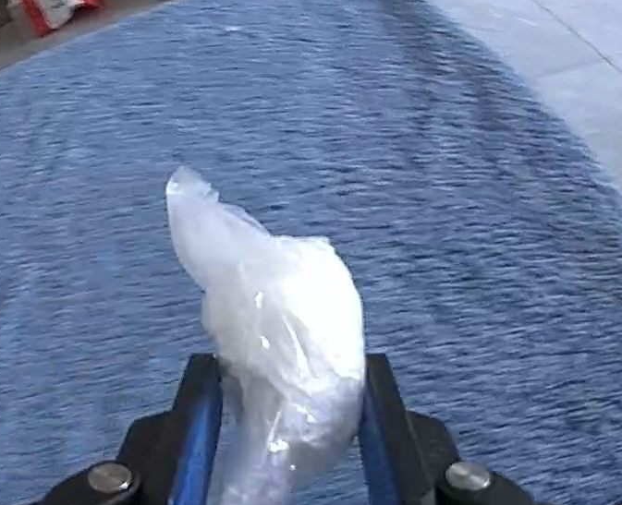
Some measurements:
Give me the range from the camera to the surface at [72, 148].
33.9 centimetres

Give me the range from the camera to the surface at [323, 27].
36.9 centimetres

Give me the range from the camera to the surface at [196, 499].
8.5 centimetres

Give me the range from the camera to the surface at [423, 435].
9.2 centimetres

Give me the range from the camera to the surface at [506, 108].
28.4 centimetres

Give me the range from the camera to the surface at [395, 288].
23.2 centimetres

